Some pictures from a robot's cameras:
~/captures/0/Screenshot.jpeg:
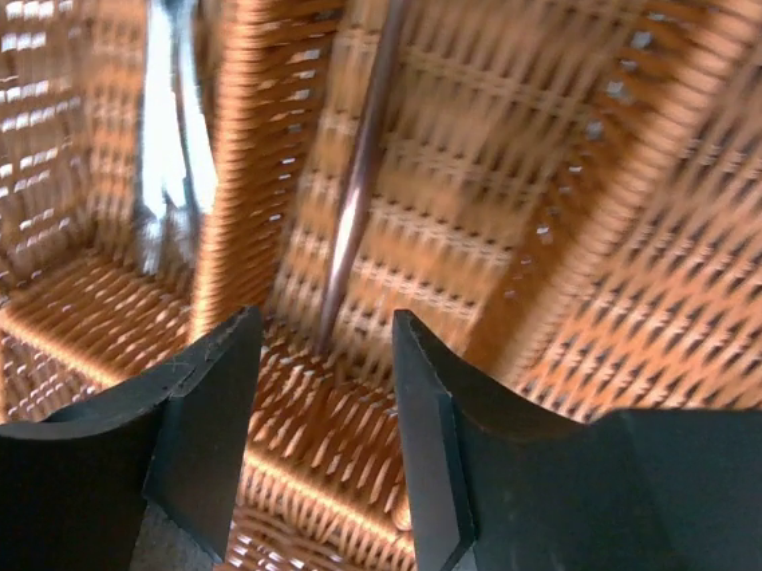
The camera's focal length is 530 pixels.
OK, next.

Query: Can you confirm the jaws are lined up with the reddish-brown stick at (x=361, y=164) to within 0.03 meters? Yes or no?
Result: Yes.
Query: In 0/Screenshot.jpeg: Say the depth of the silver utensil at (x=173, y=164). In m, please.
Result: Roughly 0.199 meters.
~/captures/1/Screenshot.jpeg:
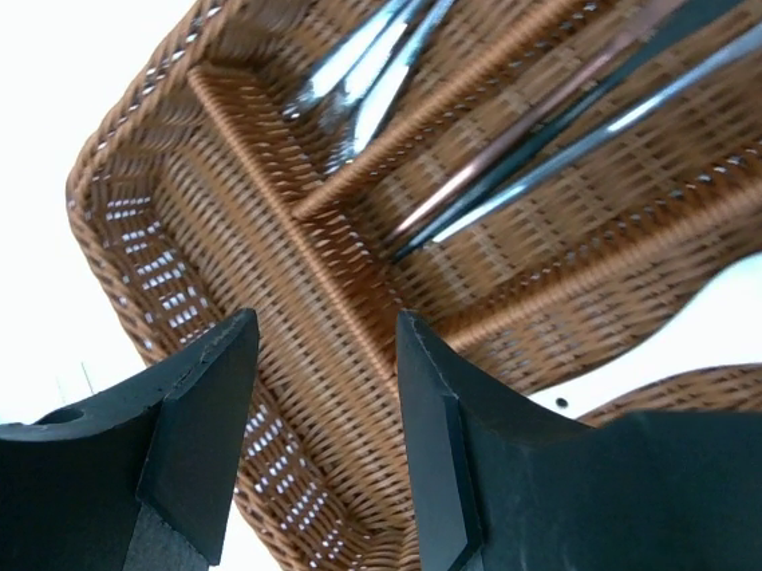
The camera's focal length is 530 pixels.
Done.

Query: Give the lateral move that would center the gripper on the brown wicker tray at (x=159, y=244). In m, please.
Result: 0.110 meters to the left.
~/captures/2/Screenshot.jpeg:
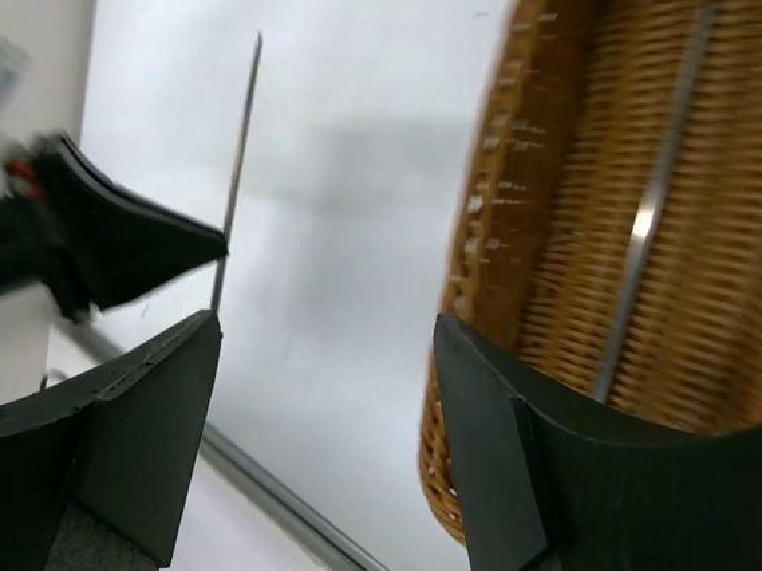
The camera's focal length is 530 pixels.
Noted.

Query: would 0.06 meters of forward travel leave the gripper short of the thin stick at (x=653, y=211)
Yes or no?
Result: Yes.
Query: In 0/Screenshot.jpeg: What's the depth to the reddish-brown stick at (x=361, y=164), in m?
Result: Roughly 0.174 meters.
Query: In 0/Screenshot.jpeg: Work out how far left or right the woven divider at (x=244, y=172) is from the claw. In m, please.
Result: 0.021 meters to the left.
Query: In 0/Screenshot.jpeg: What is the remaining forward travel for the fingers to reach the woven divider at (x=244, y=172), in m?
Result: Roughly 0.026 meters.
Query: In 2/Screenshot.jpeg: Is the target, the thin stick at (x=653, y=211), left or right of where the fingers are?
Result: Right.
